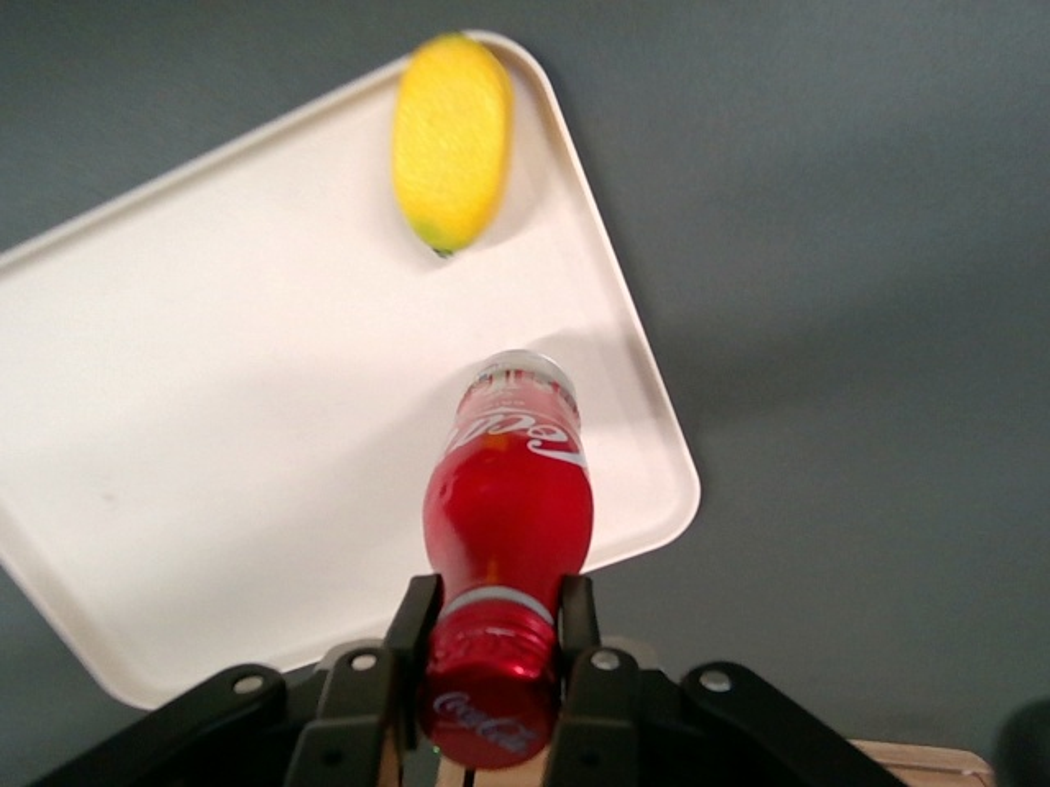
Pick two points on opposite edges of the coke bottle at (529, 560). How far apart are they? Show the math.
Real span ≈ 4.4 cm
Edges: (429, 559), (585, 562)
Span in the image = √((585 − 429)² + (562 − 559)²) = 156 px
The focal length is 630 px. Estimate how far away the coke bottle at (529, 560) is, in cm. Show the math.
Depth = focal length × real span ÷ span in the image = 630 × 4.4 ÷ 156 = 17.8 cm
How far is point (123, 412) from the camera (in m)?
0.320
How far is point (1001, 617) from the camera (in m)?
0.356
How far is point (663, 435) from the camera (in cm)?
32.1
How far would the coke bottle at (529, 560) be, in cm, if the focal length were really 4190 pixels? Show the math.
Depth = focal length × real span ÷ span in the image = 4190 × 4.4 ÷ 156 = 118.2 cm
